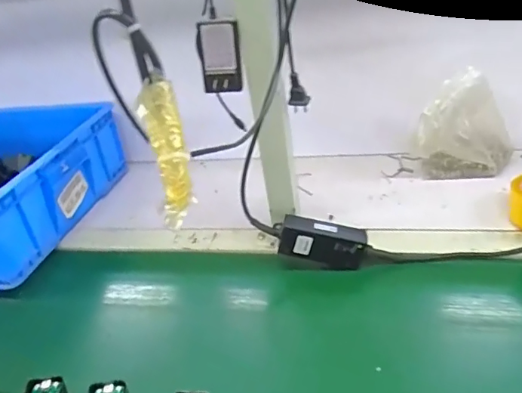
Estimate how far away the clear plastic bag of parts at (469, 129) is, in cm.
78.6
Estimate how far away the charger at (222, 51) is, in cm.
57.3
